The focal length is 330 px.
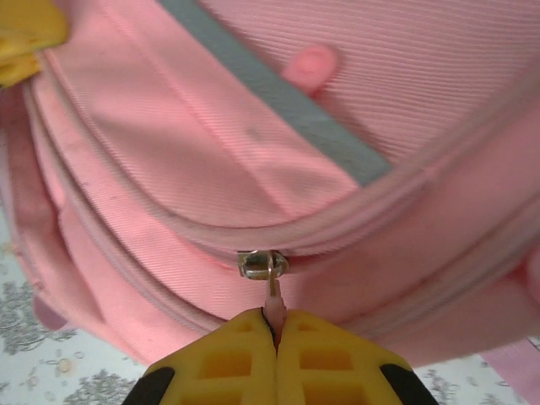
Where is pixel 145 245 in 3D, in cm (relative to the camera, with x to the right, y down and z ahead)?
(-4.7, 1.6, 12.1)

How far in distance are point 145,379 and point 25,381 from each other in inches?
9.75

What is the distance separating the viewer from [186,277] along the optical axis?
0.117m

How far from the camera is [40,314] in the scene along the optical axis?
0.236 metres

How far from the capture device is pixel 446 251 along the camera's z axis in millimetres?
101

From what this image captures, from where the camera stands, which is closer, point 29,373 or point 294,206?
point 294,206

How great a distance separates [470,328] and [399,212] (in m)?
0.052

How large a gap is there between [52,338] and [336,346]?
0.244 m

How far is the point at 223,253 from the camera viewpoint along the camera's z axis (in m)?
0.110

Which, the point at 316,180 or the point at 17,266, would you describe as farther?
the point at 17,266

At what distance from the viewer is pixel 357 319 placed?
107 millimetres

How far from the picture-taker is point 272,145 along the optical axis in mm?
100

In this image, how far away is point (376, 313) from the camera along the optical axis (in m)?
0.106

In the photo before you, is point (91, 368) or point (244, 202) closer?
point (244, 202)

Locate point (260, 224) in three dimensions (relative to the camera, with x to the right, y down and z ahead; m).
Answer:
(-0.004, 0.007, 0.099)

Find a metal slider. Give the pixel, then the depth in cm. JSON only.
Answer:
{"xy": [262, 264], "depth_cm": 9.8}

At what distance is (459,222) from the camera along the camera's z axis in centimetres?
9.8
